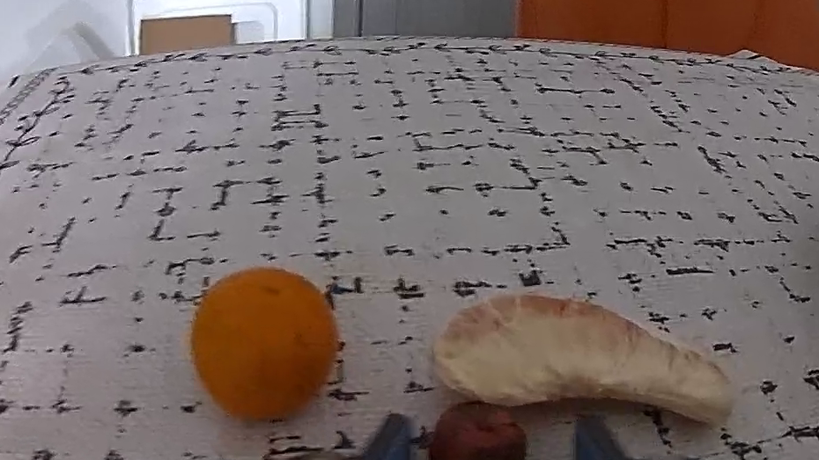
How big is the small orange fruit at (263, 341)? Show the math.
Real span ≈ 4.0 cm
Edges: (256, 268), (272, 417)
Span in pixels = √((272 - 256)² + (417 - 268)²) = 150 px
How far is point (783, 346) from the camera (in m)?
0.219
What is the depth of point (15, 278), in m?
0.196
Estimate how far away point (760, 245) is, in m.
0.273
